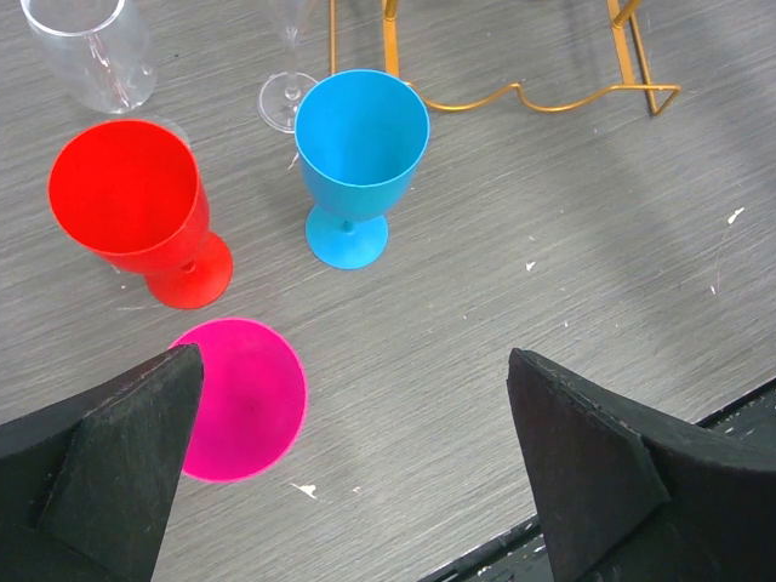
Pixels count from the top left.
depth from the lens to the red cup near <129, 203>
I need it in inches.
14.1 inches.
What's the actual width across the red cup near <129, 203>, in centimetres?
8.2 centimetres.
